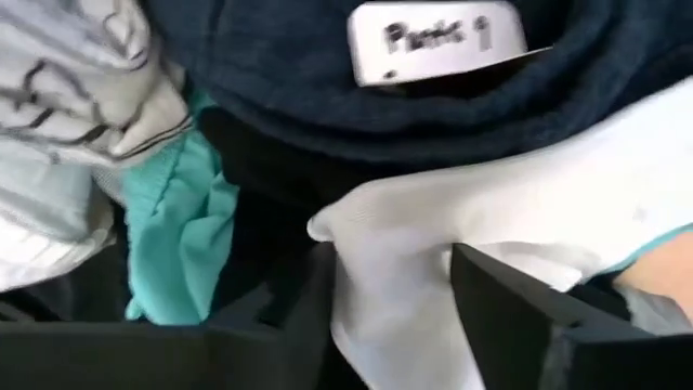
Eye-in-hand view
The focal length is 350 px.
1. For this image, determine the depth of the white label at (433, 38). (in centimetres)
The camera is 8.7 centimetres from the white label at (433, 38).
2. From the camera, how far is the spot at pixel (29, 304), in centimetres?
Looks like 20.3 centimetres.
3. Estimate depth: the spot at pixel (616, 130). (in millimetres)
Its depth is about 104 millimetres.
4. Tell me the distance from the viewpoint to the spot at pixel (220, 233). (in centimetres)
Estimated at 11.6 centimetres.
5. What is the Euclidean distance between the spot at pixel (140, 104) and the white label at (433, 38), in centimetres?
Straight line: 8.8 centimetres.
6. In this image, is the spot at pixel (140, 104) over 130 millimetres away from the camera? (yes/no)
No
